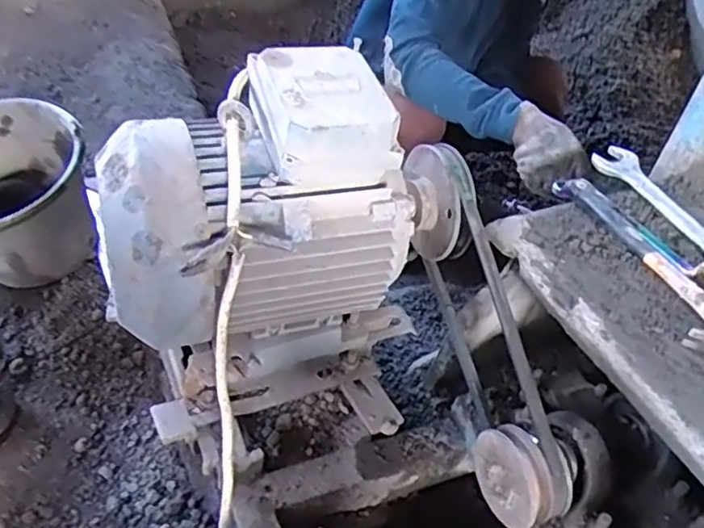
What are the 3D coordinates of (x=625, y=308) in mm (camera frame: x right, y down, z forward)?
(284, 47, 660)

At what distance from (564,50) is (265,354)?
1511mm

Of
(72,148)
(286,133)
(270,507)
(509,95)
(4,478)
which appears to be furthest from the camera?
(509,95)

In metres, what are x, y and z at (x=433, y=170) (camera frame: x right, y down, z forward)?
(0.096, -0.110, 0.748)

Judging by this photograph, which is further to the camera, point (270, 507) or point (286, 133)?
point (270, 507)

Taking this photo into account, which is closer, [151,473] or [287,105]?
[287,105]

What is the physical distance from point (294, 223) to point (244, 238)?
5.0 centimetres

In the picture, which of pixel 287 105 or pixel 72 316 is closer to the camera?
pixel 287 105

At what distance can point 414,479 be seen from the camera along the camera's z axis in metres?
0.813

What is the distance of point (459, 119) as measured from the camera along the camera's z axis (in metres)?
1.098

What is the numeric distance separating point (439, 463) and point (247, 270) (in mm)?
396

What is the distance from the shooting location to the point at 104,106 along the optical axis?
1.415m

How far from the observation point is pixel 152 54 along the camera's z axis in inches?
63.54

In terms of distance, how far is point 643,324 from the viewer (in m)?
0.647

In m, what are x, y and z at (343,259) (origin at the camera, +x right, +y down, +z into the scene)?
(-0.008, -0.004, 0.628)

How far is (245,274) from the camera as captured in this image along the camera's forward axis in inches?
22.69

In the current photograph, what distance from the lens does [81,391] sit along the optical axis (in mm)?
958

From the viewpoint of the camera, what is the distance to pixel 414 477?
80.9 cm

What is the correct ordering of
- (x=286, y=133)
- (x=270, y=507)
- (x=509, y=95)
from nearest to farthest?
(x=286, y=133) → (x=270, y=507) → (x=509, y=95)

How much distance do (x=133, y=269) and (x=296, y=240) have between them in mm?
147

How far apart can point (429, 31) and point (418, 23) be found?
0.075ft

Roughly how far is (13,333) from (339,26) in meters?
1.602

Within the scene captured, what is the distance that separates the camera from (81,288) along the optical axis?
1075 mm
